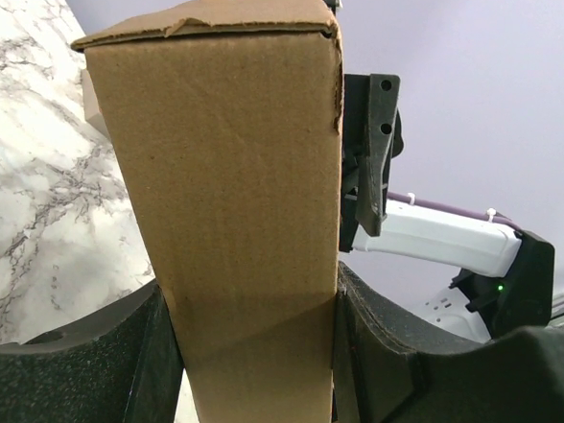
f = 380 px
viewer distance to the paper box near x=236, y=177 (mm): 88
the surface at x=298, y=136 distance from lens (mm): 83
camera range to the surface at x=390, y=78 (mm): 260
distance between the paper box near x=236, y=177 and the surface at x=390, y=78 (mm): 209
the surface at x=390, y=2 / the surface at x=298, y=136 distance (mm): 665
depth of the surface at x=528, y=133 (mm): 686
